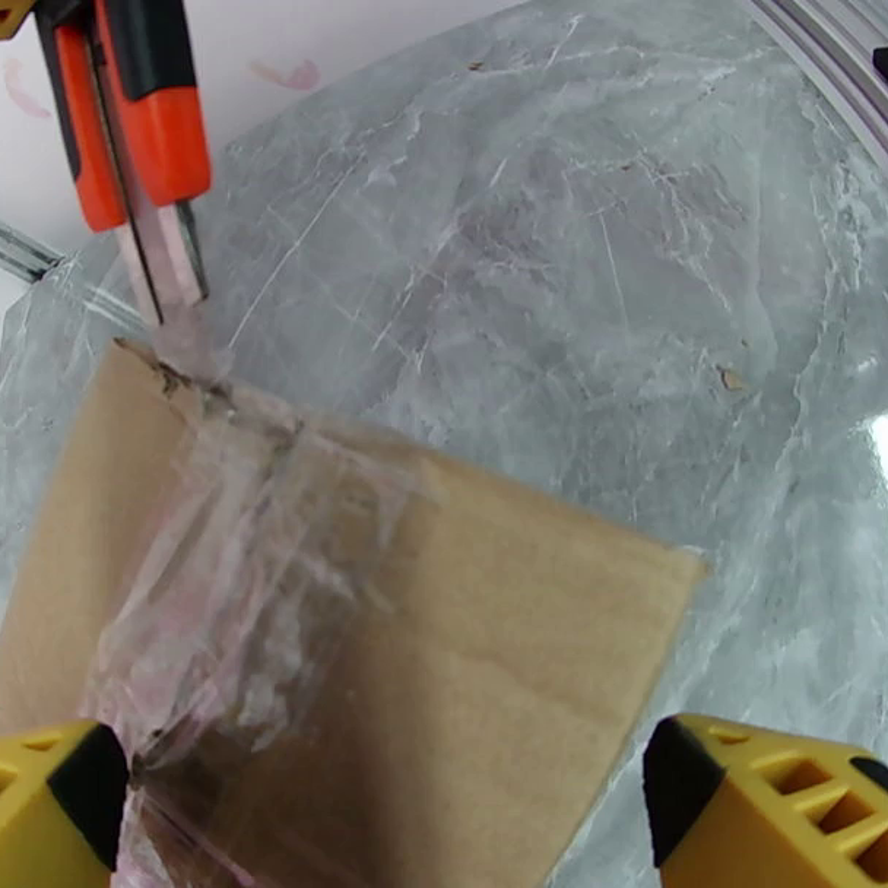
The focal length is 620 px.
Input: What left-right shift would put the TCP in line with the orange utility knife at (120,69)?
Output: I'd say 4.7 centimeters left.
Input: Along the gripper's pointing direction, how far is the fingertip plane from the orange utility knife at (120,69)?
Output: 4.2 centimeters along the approach axis.
